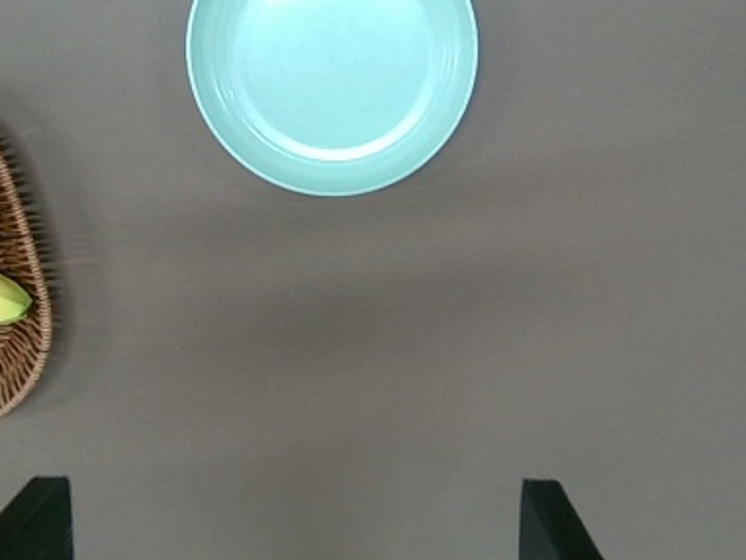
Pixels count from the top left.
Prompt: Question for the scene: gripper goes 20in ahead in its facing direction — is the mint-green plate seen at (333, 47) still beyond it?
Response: no

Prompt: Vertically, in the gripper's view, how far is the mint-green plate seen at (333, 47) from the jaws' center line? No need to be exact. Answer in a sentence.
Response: Moving 6in up aligns it.

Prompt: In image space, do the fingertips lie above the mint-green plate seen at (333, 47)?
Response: No.

